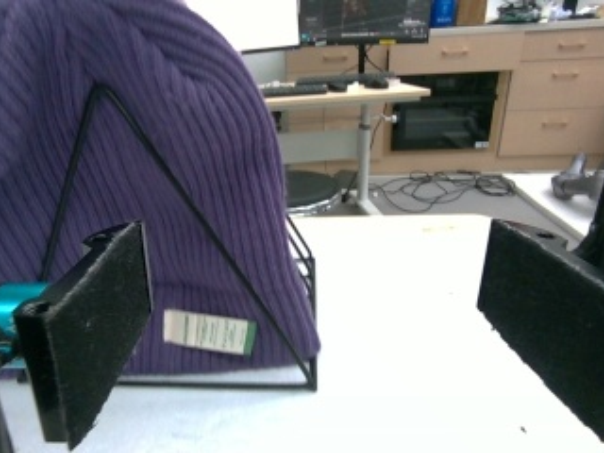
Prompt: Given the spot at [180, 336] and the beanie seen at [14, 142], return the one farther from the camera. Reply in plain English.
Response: Comparing how far the spot at [180, 336] and the beanie seen at [14, 142] are from the camera, the farther is the spot at [180, 336].

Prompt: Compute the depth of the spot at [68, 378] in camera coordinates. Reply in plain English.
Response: From where the picture was taken, the spot at [68, 378] is about 64 millimeters away.

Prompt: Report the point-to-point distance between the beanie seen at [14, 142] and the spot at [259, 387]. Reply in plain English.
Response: The Euclidean distance from the beanie seen at [14, 142] to the spot at [259, 387] measures 187 millimeters.

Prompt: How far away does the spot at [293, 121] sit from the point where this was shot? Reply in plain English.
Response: Judging by eye, the spot at [293, 121] is 2093 millimeters from the camera.

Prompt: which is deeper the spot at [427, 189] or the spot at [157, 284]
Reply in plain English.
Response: Depth comparison of the spot at [427, 189] and the spot at [157, 284]: the farther is the spot at [427, 189].

